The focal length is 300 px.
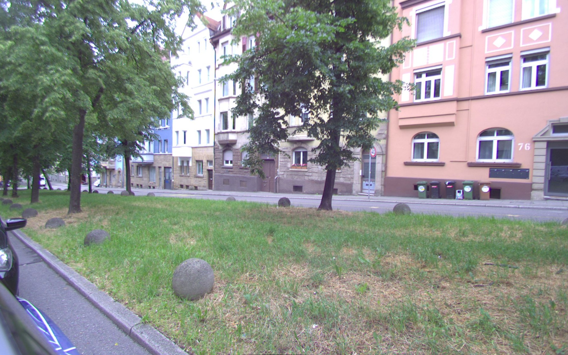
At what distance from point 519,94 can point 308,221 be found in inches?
521

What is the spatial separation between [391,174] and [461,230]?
41.0ft

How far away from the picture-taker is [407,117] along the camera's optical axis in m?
16.9

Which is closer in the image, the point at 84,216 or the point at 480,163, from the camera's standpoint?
the point at 84,216

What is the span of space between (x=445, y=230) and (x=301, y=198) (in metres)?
13.7

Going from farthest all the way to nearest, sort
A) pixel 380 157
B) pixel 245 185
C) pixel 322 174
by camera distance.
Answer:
pixel 245 185, pixel 322 174, pixel 380 157

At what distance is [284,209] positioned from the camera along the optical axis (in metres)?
9.65

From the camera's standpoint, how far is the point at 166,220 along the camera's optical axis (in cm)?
856

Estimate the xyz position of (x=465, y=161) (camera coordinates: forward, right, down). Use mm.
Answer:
(15258, 9611, -776)

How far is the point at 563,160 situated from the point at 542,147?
3.26 feet

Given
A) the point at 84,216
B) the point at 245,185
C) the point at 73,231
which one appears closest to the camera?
the point at 73,231

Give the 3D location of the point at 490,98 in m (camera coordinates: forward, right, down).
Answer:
(14.49, 10.37, -3.72)

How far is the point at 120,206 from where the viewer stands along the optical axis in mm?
12815

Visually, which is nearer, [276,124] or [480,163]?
[276,124]

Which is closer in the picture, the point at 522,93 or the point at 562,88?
the point at 562,88

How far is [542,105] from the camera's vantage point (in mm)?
13215

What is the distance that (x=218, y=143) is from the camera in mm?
28691

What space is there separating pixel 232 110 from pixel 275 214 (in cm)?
299

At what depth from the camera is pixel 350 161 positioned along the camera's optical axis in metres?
7.96

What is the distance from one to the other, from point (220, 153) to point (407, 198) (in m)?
18.6

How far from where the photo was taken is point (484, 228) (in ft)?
18.2

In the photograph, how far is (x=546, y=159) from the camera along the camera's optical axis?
13.1 meters

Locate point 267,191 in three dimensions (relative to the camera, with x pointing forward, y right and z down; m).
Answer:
(25.58, -1.07, 1.30)
